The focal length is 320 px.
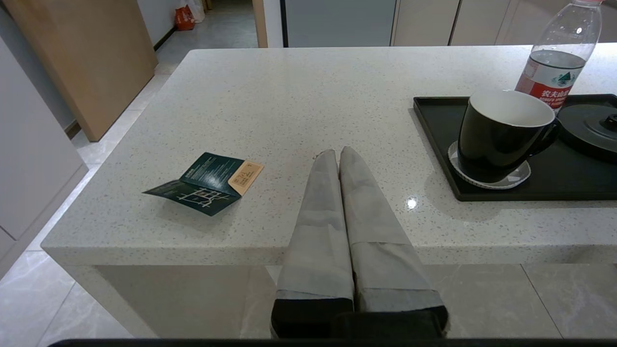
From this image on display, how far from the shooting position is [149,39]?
280.2 cm

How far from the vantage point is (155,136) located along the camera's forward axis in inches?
19.86

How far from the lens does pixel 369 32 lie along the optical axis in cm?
190.4

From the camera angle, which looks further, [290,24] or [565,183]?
[290,24]

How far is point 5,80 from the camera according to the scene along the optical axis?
1307 mm

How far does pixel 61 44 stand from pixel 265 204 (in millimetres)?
1994

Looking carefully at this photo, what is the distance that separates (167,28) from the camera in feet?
11.613

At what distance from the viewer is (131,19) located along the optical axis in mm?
2502

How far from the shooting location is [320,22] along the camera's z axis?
186.5 centimetres

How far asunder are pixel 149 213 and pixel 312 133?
26.1 cm

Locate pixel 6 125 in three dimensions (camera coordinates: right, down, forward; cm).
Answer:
(-124.1, -19.8, 130.2)

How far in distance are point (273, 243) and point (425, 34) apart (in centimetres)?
197.2

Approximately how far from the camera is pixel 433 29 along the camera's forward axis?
1.902 m

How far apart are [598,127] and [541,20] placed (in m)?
1.569

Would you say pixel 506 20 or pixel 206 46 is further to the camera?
pixel 206 46

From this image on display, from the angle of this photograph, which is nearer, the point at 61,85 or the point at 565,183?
the point at 565,183

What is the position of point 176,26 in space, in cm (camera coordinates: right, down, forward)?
(-161.4, -179.9, 388.9)
